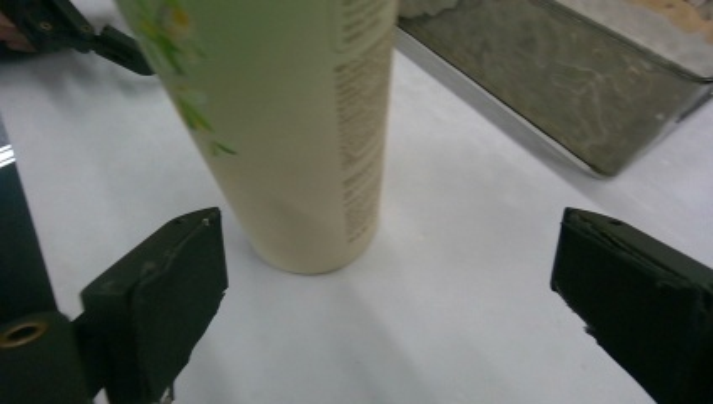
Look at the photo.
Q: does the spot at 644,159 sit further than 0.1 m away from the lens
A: Yep
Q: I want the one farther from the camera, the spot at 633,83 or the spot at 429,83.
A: The spot at 429,83
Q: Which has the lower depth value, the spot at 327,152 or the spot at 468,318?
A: The spot at 327,152
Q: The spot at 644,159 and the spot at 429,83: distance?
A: 0.155 m
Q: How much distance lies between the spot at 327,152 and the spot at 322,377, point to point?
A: 0.113 m
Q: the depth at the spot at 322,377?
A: 0.173 m
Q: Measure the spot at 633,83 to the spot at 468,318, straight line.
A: 0.147 m
